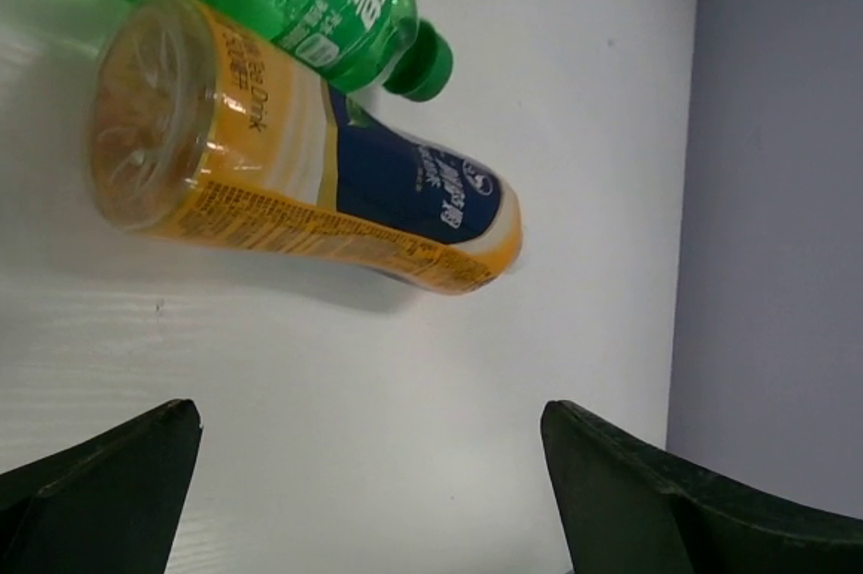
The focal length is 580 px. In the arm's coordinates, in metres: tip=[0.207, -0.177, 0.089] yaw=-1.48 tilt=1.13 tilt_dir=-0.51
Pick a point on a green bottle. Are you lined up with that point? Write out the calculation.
Green bottle: pixel (311, 12)
Going straight down, the gripper lands at: (183, 386)
Error right in the image: about 0.015 m
Error up in the image: about 0.118 m
Image right, in the arm's axes = (cos(yaw), sin(yaw)) = (cos(-1.48), sin(-1.48)) = (0.091, -0.996)
Image up, in the arm's axes = (-sin(yaw), cos(yaw)) = (0.996, 0.091)
Move = error right * image right + error up * image up = 0.015 * (0.091, -0.996) + 0.118 * (0.996, 0.091) = (0.119, -0.004) m
New position = tip + move = (0.207, -0.177) + (0.119, -0.004) = (0.326, -0.181) m
Length of the move = sqrt(0.119^2 + (-0.004)^2) = 0.119 m
Lined up (within 0.02 m)? 0.119 >= 0.02, so no
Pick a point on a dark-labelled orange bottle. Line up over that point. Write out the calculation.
Dark-labelled orange bottle: pixel (296, 162)
Going straight down, the gripper lands at: (183, 386)
Error right in the image: about -0.001 m
Error up in the image: about 0.067 m
Image right, in the arm's axes = (cos(yaw), sin(yaw)) = (cos(-1.48), sin(-1.48)) = (0.091, -0.996)
Image up, in the arm's axes = (-sin(yaw), cos(yaw)) = (0.996, 0.091)
Move = error right * image right + error up * image up = -0.001 * (0.091, -0.996) + 0.067 * (0.996, 0.091) = (0.067, 0.007) m
New position = tip + move = (0.207, -0.177) + (0.067, 0.007) = (0.274, -0.170) m
Length of the move = sqrt(0.067^2 + 0.007^2) = 0.067 m
Lined up to begin with (within 0.02 m)? 0.067 >= 0.02, so no
